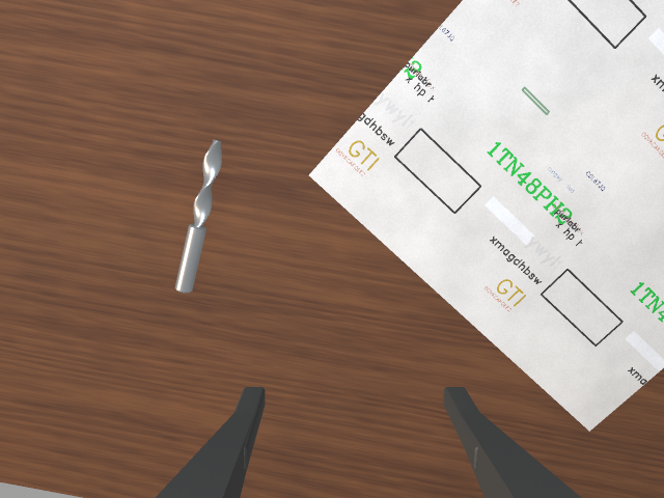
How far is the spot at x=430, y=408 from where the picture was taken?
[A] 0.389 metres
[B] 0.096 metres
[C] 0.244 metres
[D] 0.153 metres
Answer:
[C]
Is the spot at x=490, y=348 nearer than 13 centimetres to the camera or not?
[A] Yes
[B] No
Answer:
[B]
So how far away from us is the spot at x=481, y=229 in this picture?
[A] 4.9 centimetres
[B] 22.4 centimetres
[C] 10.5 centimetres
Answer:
[B]
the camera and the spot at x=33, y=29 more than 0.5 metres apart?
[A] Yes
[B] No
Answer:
[B]
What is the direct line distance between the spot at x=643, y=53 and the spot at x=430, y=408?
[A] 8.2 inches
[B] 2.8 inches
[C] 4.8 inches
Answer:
[A]
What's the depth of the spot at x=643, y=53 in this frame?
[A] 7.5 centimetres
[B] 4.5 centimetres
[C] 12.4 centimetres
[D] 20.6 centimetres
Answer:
[D]
